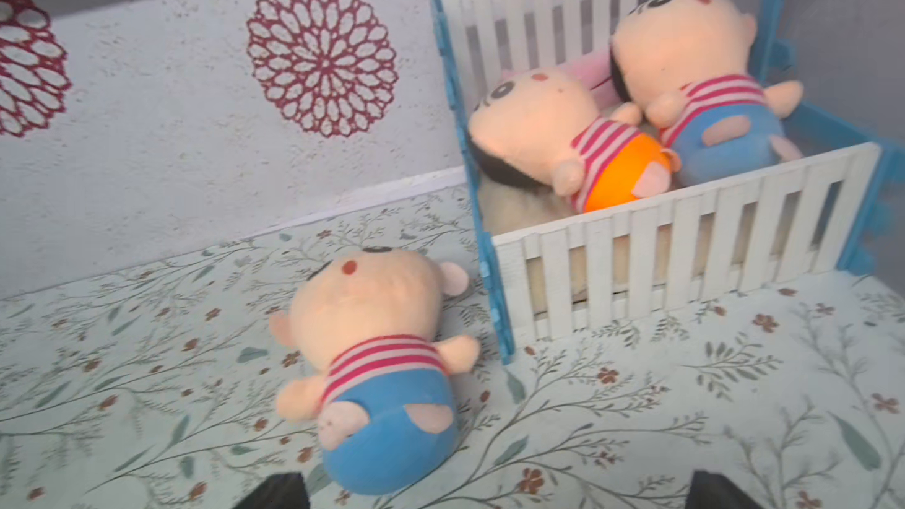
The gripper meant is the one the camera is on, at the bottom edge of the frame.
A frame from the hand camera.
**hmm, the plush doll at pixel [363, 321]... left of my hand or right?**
It's left for the plush doll at pixel [363, 321].

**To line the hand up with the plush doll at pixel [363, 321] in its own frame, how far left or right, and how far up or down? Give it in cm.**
The gripper should go 9 cm left and 7 cm down.

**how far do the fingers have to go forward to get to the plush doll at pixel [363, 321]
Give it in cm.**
I'd say 17 cm.

